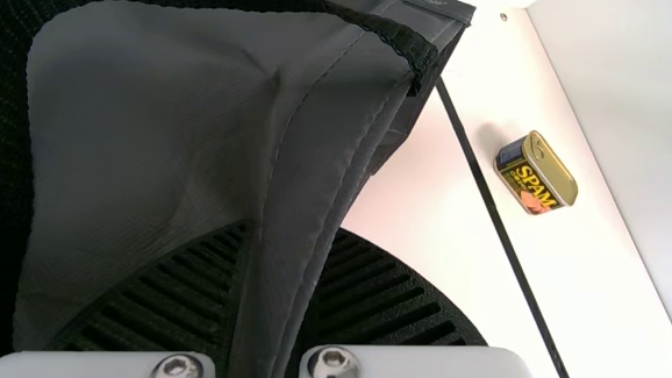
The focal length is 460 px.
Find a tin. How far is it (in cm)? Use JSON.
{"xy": [527, 163], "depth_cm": 52.1}
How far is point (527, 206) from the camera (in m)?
0.56
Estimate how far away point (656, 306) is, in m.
0.66
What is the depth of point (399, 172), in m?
0.47
